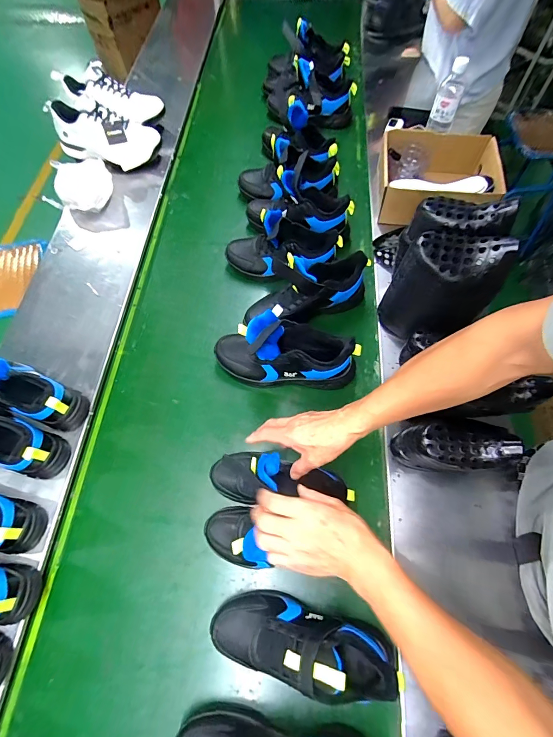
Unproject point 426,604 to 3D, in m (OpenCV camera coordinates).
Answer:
(0.149, 0.233, 0.323)

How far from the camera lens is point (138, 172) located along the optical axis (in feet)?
3.39

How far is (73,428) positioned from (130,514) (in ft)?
0.65

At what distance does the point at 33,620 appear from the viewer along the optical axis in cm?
54.2

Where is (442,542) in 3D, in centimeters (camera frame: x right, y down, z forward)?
(28.6, 29.9, 56.7)

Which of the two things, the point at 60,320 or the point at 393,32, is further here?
the point at 393,32

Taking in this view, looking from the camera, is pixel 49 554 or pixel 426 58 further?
pixel 426 58

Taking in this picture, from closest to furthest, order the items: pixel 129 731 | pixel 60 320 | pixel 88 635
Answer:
pixel 129 731 < pixel 88 635 < pixel 60 320

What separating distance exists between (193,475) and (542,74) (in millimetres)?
2206

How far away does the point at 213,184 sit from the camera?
1.04 metres

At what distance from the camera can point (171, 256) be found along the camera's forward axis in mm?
914

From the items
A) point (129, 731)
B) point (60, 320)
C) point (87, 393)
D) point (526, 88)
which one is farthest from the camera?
point (526, 88)

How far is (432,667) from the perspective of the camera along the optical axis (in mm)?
289

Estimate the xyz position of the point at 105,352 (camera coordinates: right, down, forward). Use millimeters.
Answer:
(-365, -33, 735)

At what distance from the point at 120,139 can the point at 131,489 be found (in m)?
0.96

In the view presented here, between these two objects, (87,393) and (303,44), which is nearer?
(87,393)

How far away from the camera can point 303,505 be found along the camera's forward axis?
1.346ft

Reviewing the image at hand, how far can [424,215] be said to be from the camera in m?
0.59

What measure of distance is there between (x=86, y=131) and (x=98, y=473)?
0.95 m

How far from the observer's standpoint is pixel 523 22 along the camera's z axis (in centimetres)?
95.1

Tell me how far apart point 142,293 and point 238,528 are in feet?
2.01

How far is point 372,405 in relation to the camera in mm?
442

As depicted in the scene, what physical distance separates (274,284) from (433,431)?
1.646ft
